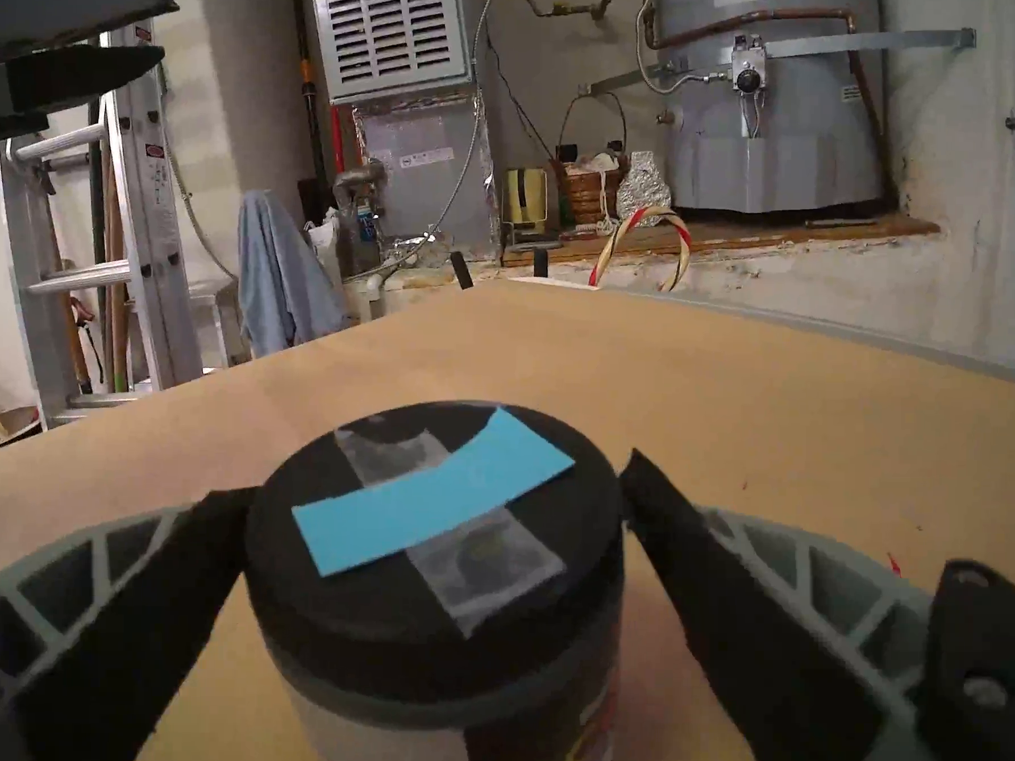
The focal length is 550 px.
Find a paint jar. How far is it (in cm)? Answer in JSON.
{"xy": [457, 710], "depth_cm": 7.9}
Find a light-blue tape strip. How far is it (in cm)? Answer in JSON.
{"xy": [361, 525], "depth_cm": 9.9}
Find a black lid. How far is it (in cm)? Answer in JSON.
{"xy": [366, 627], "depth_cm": 7.8}
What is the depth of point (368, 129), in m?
1.510
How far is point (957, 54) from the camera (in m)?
1.031
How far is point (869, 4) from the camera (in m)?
1.205
